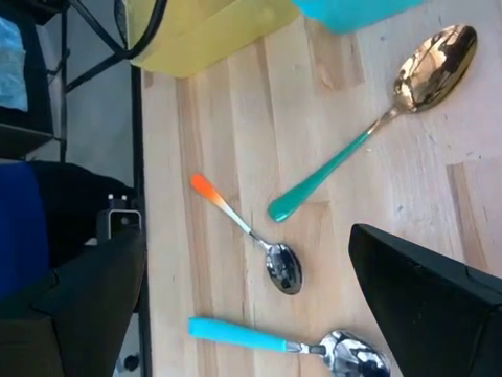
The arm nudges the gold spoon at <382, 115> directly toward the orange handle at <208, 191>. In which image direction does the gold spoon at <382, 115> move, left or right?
Left
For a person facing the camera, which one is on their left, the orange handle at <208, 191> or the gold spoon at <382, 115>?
The gold spoon
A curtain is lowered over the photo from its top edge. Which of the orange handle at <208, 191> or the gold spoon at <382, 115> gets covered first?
The gold spoon
